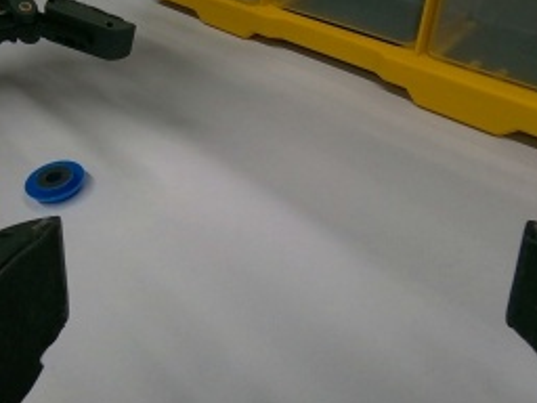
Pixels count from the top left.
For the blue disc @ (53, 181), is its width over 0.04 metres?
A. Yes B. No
B
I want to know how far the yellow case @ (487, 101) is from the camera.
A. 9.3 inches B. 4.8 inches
A
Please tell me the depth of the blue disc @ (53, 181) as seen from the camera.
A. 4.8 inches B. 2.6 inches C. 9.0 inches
C
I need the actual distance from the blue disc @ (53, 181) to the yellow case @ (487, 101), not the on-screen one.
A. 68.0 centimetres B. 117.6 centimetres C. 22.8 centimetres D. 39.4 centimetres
C
